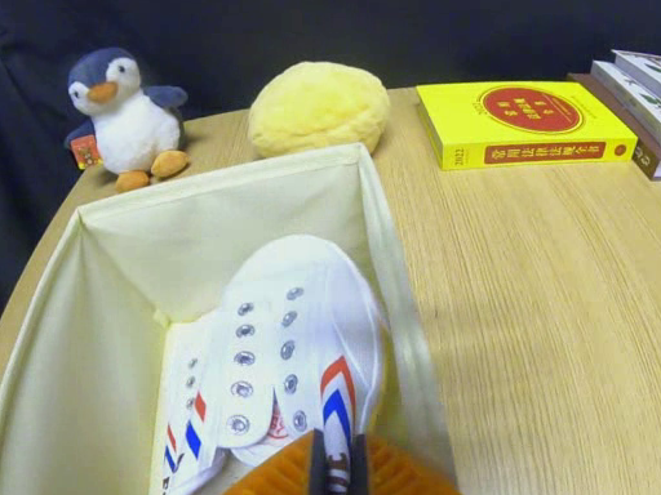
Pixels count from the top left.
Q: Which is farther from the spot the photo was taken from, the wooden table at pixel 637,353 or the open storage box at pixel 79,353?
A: Farther: the wooden table
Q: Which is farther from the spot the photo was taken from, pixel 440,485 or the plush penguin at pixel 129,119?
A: Farther: the plush penguin at pixel 129,119
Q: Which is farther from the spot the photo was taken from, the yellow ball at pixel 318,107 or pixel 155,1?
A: Farther: pixel 155,1
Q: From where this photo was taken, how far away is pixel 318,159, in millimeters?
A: The depth is 233 mm.
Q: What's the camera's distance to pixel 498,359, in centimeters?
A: 29.5 cm.
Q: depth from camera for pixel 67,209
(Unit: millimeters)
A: 567 mm or so.
